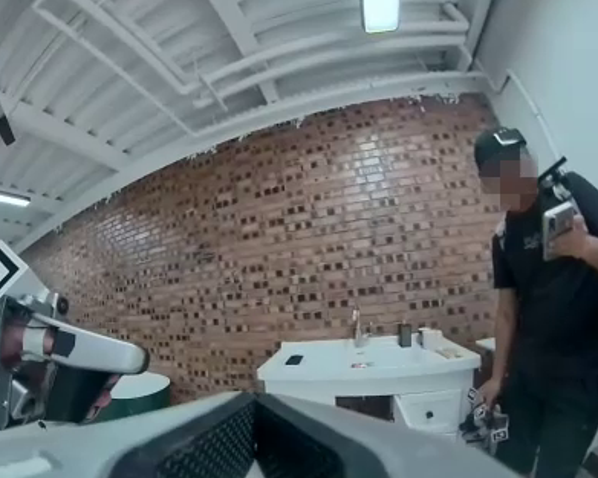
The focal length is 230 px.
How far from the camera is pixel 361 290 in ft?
4.705

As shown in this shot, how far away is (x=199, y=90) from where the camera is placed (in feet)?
5.500

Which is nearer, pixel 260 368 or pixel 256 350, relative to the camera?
pixel 260 368

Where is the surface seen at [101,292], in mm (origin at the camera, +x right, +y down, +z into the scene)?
(-2061, 509, 1855)

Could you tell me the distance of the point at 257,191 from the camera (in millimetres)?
1712

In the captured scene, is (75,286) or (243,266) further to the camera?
(75,286)

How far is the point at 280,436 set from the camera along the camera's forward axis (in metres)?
0.076

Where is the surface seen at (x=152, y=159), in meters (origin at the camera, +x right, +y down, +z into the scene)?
(-1.447, -0.860, 2.042)

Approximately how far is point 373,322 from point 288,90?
1939mm

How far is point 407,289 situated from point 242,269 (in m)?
1.108

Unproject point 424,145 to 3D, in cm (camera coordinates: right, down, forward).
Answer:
(88.4, -66.3, 155.4)

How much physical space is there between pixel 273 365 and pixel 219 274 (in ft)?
2.734

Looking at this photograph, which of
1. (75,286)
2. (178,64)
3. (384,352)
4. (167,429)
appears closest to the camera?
(167,429)

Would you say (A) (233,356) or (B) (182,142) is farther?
(B) (182,142)

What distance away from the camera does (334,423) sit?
0.239 ft

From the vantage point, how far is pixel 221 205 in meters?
1.753

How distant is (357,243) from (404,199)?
0.432 metres

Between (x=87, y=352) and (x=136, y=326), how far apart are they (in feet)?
7.070

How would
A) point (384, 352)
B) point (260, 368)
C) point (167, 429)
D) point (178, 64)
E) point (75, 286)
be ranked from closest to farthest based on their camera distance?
point (167, 429) < point (260, 368) < point (384, 352) < point (178, 64) < point (75, 286)

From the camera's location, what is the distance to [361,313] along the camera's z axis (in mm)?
1405

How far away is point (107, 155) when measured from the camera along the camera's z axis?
1.951m

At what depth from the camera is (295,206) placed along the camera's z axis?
163.0 cm

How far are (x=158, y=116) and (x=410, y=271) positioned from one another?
8.117 feet
